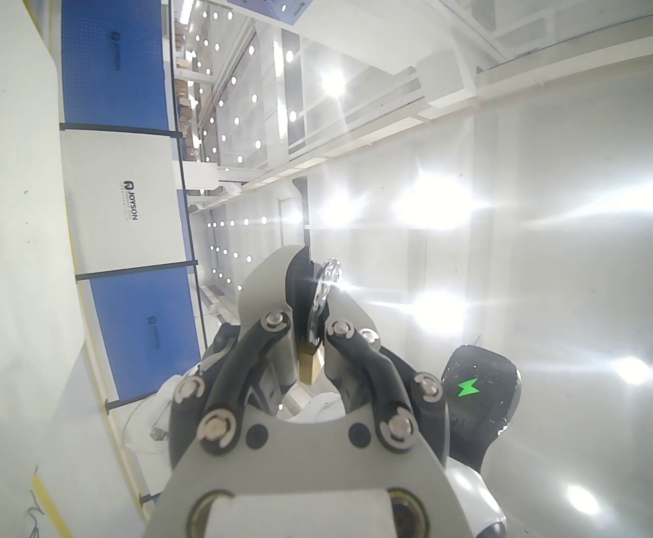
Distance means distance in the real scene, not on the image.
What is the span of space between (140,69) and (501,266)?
495.4cm

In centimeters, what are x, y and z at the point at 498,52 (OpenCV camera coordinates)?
(273.2, -326.3, 333.7)

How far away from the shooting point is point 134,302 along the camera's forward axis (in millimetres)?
2572

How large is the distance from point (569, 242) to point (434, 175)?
210.5 cm

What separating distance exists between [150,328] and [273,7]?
3812 millimetres

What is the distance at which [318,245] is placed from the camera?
6385 mm

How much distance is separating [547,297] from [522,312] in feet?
1.211

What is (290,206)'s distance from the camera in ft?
22.974

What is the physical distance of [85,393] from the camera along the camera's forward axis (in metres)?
2.460

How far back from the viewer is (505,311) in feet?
11.491

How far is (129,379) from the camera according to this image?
269.4 centimetres

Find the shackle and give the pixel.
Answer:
(325, 291)

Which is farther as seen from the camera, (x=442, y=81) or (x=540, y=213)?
(x=442, y=81)

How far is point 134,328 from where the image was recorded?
2.623m

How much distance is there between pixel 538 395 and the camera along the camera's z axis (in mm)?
3242

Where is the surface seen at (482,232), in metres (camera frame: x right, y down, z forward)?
(2.524, -0.551, 3.644)

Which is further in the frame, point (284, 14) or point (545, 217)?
point (545, 217)

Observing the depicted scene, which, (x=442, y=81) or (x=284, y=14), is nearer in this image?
(x=284, y=14)
